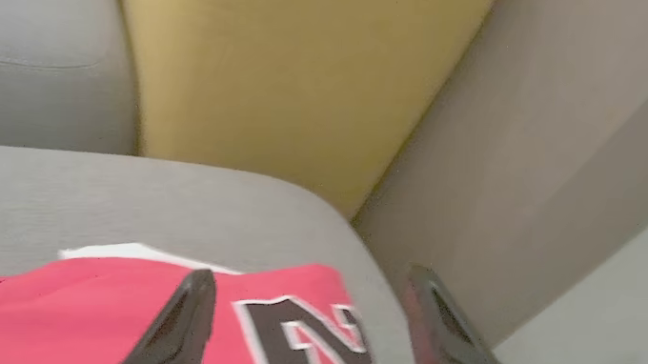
Q: Looking at this photo, what's the depth of pixel 374,89 (m)? Roughly is fine. Return JSON.
A: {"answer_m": 0.51}
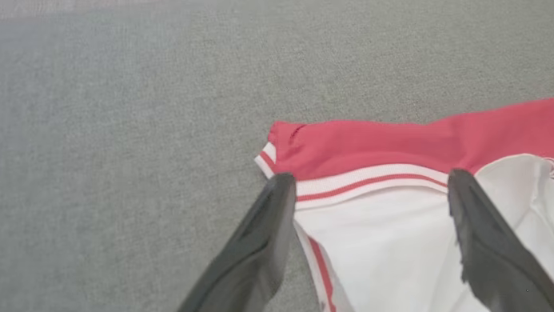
Q: Looking at this photo, what's the depth of the white sleeve at 402,260 (m)? Roughly is fine. Return JSON.
A: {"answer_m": 0.16}
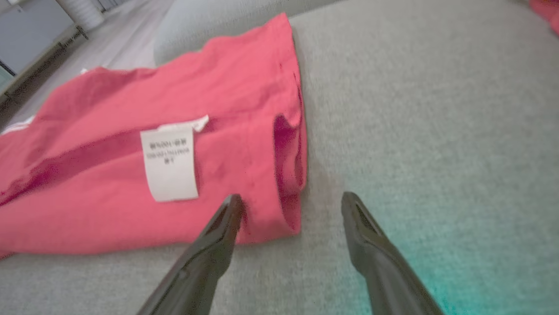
Q: Looking at this photo, what's the depth of pixel 486,157 (m)? Roughly is fine. Return JSON.
A: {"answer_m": 0.10}
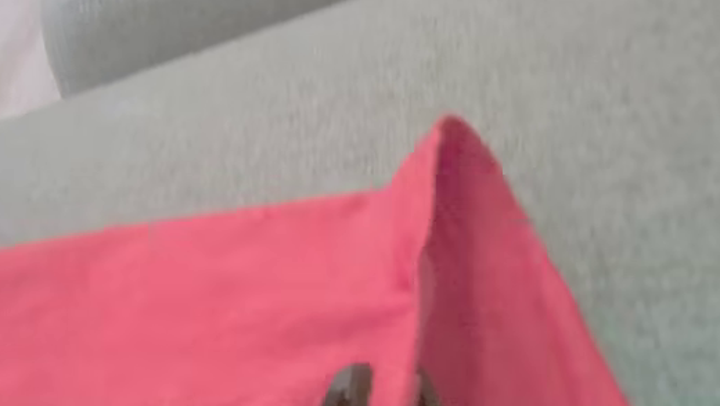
Q: Looking at this photo, what's the depth of pixel 459,27 (m)? Roughly is fine. Return JSON.
A: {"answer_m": 0.21}
